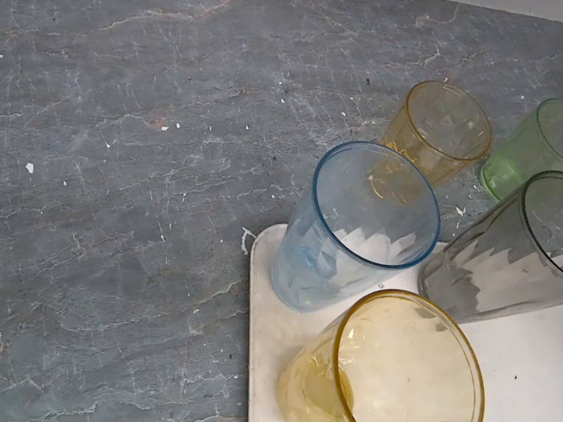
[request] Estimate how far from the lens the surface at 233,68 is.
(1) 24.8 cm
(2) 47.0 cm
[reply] 2
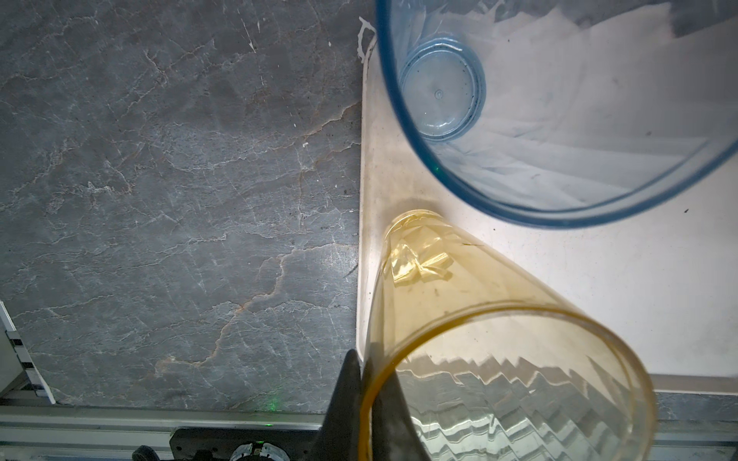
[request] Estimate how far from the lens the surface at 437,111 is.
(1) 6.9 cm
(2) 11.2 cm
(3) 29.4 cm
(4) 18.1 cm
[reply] 4
